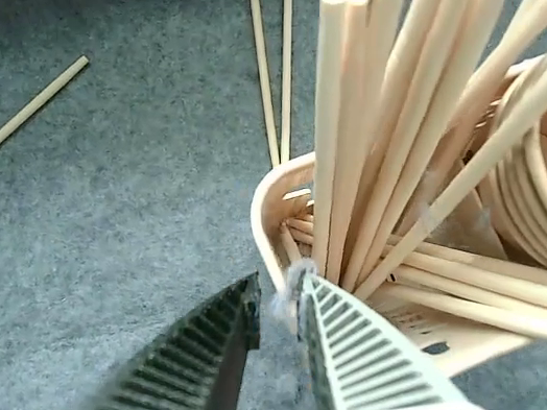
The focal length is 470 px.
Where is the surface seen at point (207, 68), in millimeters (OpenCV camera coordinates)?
(-37, -76, 268)

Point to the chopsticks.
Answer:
[371,124]

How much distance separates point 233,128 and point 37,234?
12.3 cm

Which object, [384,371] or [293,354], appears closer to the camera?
[384,371]

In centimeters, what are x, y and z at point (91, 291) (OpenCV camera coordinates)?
(-10.1, 4.8, 26.4)

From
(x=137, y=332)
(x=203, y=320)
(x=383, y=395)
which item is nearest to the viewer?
(x=383, y=395)

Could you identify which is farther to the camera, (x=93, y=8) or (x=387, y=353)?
(x=93, y=8)

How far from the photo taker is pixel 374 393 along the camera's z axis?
0.088 meters

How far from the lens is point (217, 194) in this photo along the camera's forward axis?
26.6 cm

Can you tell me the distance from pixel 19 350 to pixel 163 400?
21.7 centimetres

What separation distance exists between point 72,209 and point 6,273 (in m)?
0.051

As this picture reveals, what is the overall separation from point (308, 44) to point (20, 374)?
0.800ft

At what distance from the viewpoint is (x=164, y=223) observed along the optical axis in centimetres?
26.5

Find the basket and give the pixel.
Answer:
[268,217]

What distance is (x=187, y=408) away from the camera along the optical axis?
0.281ft

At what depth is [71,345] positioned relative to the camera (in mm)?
263

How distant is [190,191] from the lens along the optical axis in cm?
26.6

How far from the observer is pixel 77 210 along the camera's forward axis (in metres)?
0.265

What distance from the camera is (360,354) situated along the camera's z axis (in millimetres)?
100
